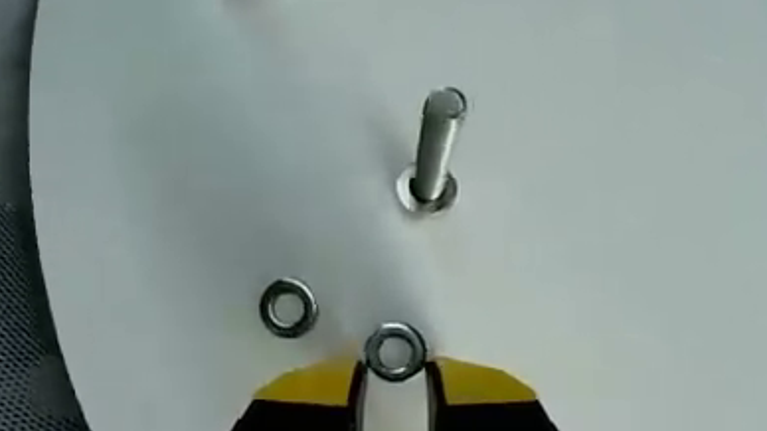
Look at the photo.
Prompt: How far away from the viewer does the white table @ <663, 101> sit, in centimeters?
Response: About 15.6 centimeters

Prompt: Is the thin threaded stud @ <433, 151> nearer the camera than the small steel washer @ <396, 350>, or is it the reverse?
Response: The thin threaded stud

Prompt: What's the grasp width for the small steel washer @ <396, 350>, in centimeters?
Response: About 1.9 centimeters

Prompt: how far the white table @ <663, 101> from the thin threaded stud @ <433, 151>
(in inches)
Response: About 5.2 inches

